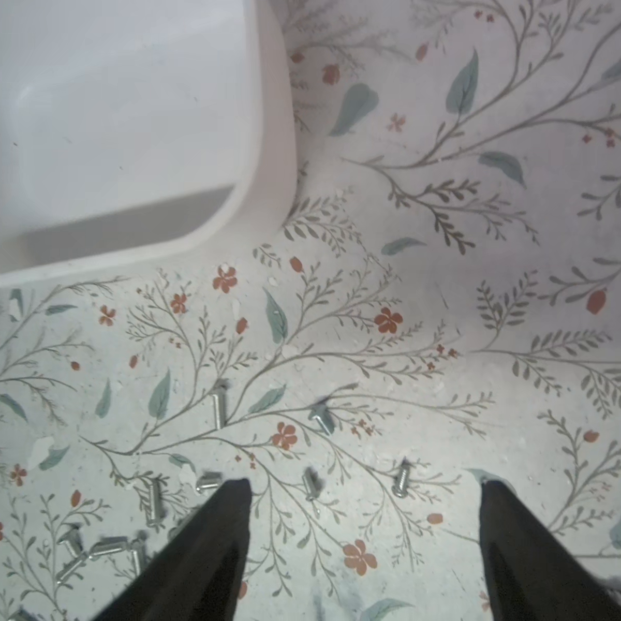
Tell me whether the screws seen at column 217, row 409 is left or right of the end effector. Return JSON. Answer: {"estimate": "left"}
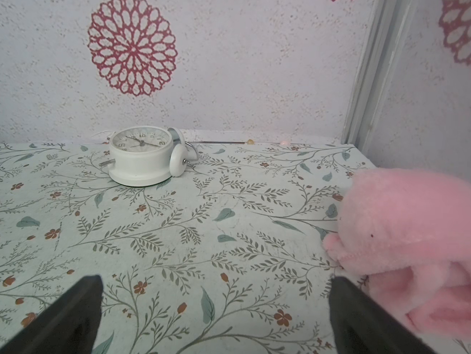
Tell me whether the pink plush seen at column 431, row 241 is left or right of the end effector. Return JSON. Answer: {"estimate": "right"}
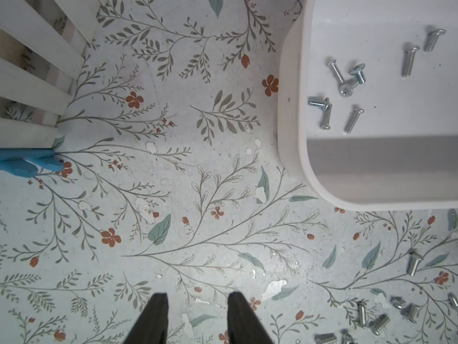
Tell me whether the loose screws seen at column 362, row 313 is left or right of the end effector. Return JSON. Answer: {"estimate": "right"}
